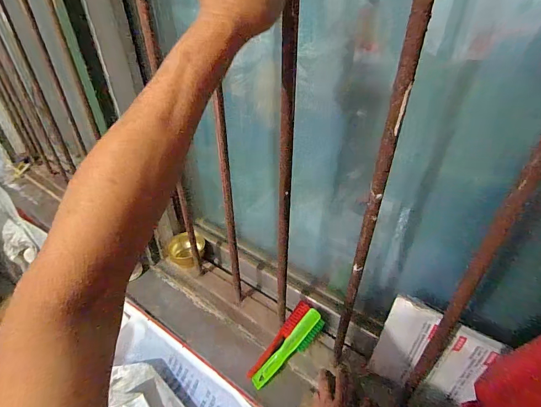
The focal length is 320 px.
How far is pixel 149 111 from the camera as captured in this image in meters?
0.221

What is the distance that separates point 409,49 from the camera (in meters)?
0.283

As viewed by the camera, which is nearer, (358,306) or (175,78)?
(175,78)

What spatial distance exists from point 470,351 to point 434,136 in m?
0.324

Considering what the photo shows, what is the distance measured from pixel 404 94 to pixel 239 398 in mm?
649

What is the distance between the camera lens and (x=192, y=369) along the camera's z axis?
74.5 cm

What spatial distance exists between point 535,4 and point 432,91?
0.447 feet

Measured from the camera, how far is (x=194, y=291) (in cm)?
79.5

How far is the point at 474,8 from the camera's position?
0.367 m

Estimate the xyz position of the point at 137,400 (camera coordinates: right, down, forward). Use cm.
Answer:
(-28.1, 41.6, 67.3)

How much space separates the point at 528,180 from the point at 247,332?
59.8 cm

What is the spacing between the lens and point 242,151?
71.6 cm

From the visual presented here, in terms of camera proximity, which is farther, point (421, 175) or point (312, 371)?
point (312, 371)

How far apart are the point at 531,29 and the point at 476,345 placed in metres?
0.415

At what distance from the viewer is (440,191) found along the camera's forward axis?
0.494 m

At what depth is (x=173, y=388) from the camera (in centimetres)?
75.7

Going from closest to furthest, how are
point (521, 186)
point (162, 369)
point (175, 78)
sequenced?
point (175, 78) < point (521, 186) < point (162, 369)

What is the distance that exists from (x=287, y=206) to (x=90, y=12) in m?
0.460

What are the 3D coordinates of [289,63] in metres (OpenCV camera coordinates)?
(0.022, -0.161, 0.365)

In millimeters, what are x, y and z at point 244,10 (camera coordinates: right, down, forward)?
(-19, -141, 233)

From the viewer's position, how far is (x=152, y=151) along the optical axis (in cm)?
22.0

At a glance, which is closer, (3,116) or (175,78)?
(175,78)

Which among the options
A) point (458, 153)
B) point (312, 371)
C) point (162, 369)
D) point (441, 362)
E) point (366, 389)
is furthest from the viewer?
point (162, 369)
